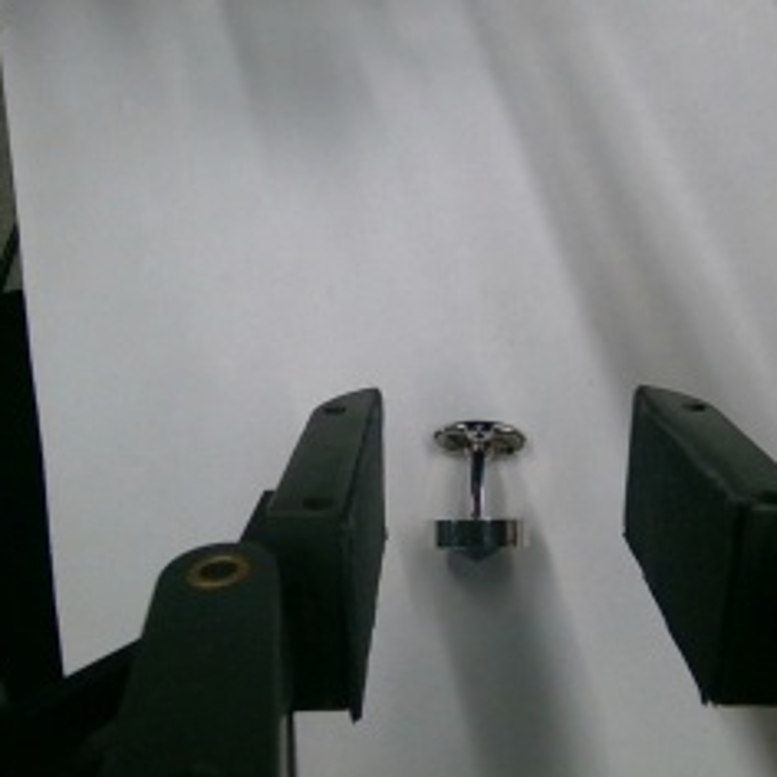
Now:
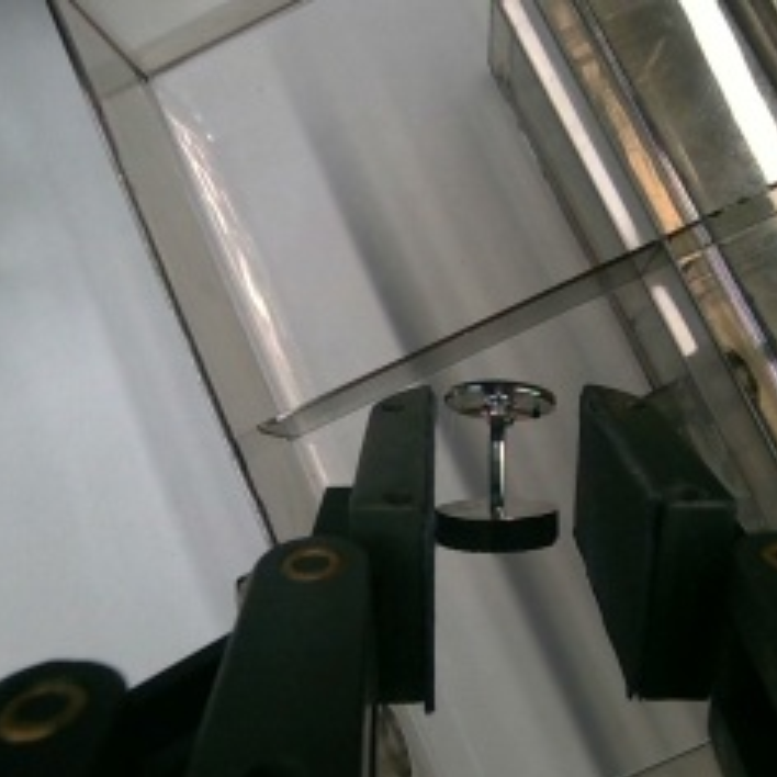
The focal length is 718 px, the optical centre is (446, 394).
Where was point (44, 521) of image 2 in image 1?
[420, 326]
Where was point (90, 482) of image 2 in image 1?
[482, 287]
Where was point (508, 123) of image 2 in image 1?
out of view
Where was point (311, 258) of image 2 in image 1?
[759, 81]
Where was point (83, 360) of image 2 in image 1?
[483, 157]
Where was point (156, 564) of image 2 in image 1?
[563, 391]
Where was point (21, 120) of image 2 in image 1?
out of view
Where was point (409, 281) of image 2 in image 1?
out of view
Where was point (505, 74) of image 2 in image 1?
out of view
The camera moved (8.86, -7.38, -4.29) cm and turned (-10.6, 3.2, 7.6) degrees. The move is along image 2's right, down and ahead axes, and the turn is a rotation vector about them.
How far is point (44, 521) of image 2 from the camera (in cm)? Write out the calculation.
Same point in image 1: (420, 326)
Lens distortion: small
Without the rotation = (420, 326) rotated by (10.6, -3.2, -7.6) degrees = (360, 195)
Disparity in y = 195 - 521 = -326 px
Pixels from centre = 195 - 394 = -199 px
Depth = (focal length * move down - pixels from centre * move ahead) / disparity = (718 * (-7.38) - (-199) * (-4.29)) / (-326) = (-5298.84 - 853.71) / (-326) = -6152.55 / (-326) = 18.9 cm
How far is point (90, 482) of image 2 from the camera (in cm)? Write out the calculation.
Same point in image 1: (482, 287)
Lens distortion: small
Without the rotation = (482, 287) rotated by (10.6, -3.2, -7.6) degrees = (418, 145)
Disparity in y = 145 - 482 = -337 px
Pixels from centre = 145 - 394 = -249 px
Depth = (focal length * move down - pixels from centre * move ahead) / disparity = (718 * (-7.38) - (-249) * (-4.29)) / (-337) = (-5298.84 - 1068.21) / (-337) = -6367.05 / (-337) = 18.9 cm
